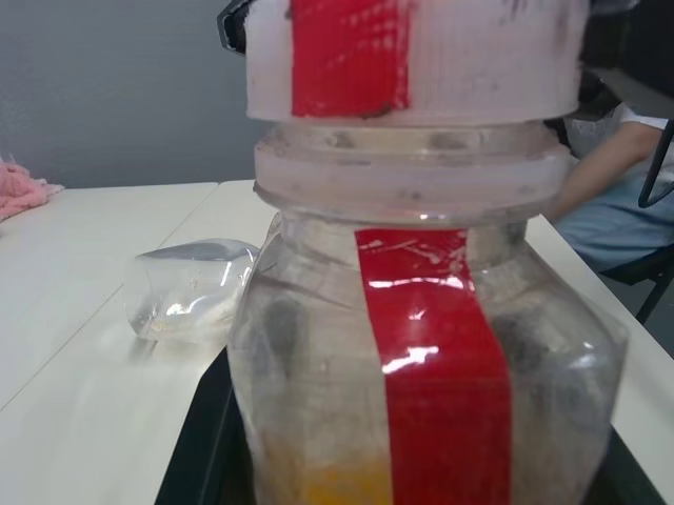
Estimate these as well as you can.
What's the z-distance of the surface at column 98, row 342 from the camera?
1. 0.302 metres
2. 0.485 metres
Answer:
1
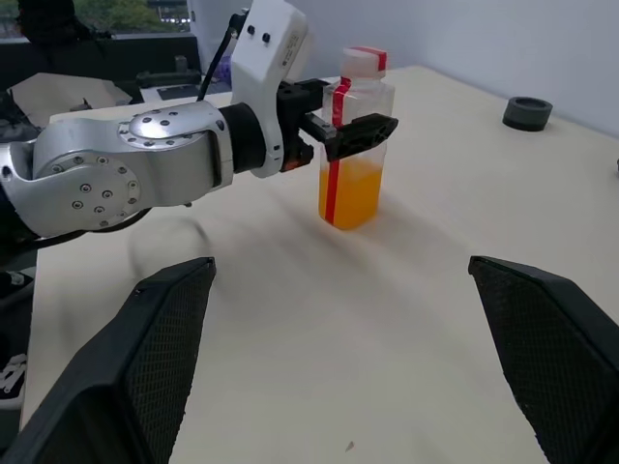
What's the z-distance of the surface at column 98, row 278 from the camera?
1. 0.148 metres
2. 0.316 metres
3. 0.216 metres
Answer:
2
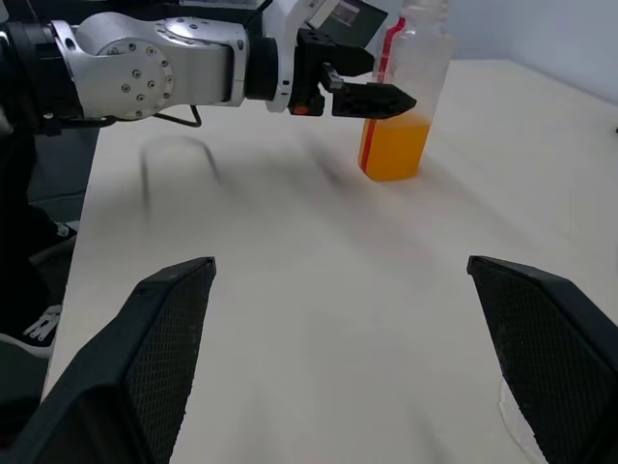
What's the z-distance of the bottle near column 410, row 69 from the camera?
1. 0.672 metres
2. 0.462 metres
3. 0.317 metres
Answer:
3
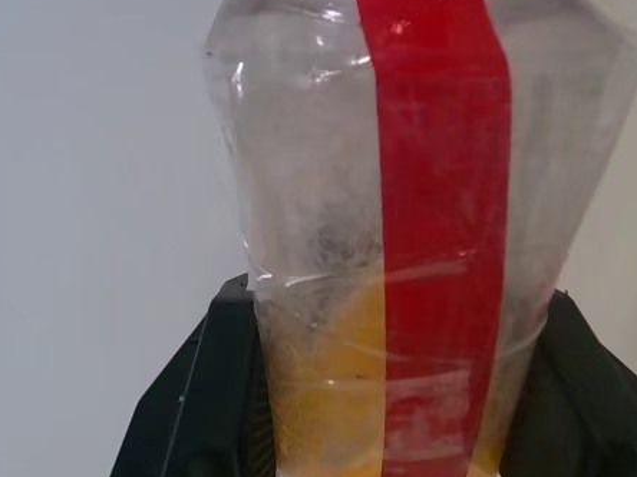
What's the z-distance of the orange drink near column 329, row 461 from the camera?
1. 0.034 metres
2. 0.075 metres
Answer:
2
